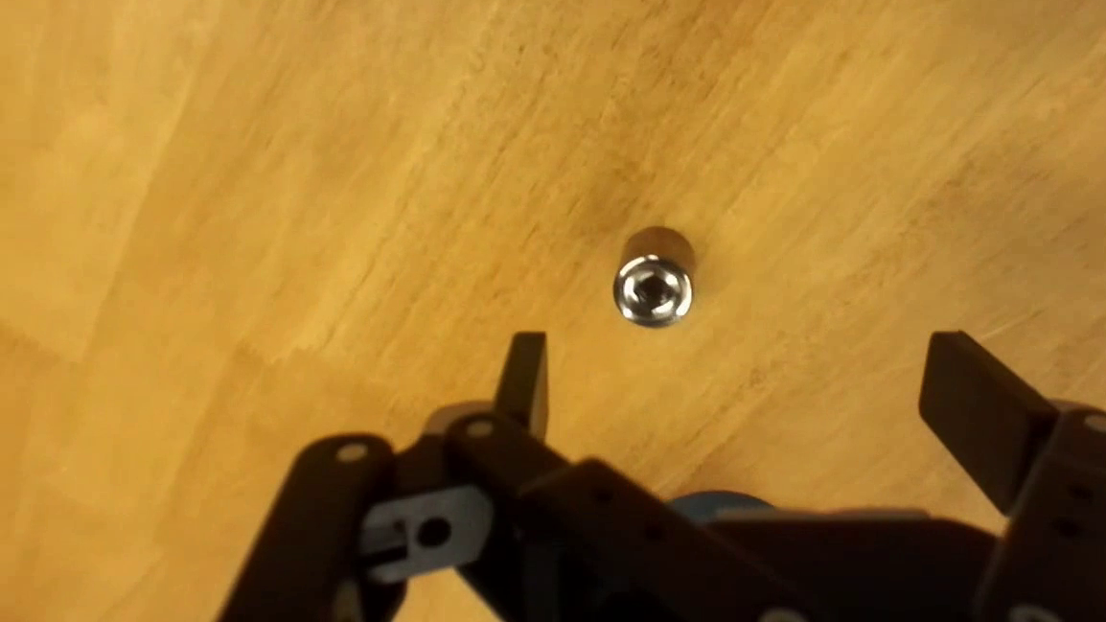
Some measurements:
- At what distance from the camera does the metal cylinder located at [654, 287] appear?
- 23.0 cm.
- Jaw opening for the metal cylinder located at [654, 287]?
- 2.4 cm.
